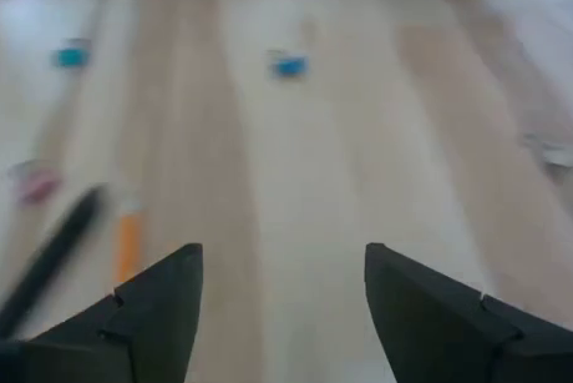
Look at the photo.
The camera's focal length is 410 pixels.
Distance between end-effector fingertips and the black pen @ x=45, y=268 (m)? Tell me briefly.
Approximately 0.104 metres.
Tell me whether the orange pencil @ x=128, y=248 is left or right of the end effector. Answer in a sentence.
I'd say left.
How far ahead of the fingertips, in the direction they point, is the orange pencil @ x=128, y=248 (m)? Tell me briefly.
Still 0.050 metres.
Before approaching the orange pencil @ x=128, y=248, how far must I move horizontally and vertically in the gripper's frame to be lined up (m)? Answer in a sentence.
It's 0.059 metres left and 0.025 metres down.
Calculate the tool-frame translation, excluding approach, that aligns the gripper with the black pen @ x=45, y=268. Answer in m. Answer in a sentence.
Move 0.090 metres left and 0.030 metres down.
